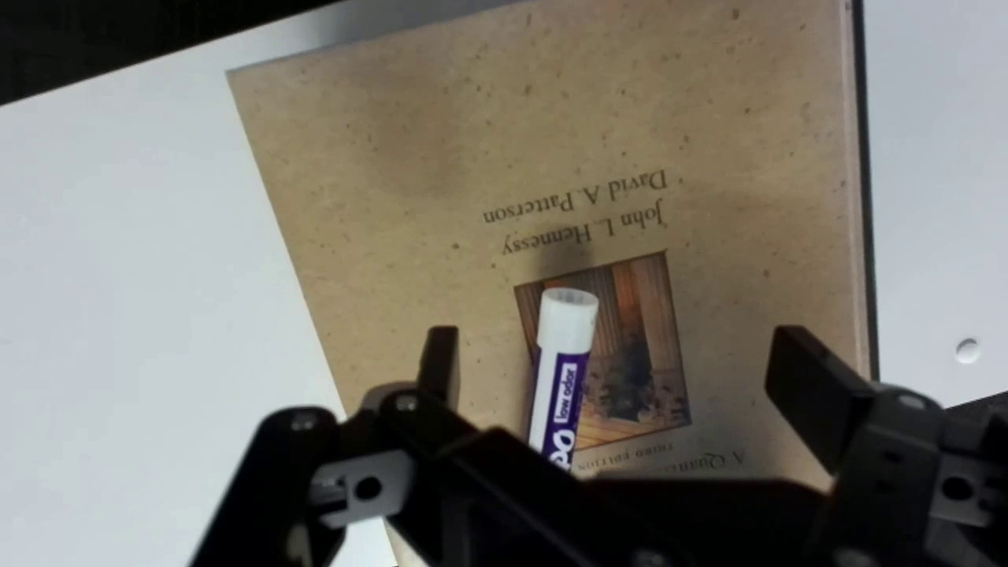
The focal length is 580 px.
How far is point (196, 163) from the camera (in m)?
0.268
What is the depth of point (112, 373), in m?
0.294
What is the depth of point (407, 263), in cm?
19.0
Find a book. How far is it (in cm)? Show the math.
Location: (596, 146)
Opposite edges: (286, 243), (862, 243)
Size in pixels = 862 - 286 = 576 px
Physical size ~ 19.2 cm
Distance from the camera = focal length * physical size / size in pixels = 580 * 19.2 / 576 = 19.3 cm
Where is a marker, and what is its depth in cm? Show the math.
Location: (568, 305)
Opposite edges: (534, 373), (583, 381)
Size in pixels = sqrt((583 - 534)**2 + (381 - 373)**2) = 50 px
Physical size ~ 1.6 cm
Distance from the camera = focal length * physical size / size in pixels = 580 * 1.6 / 50 = 18.6 cm
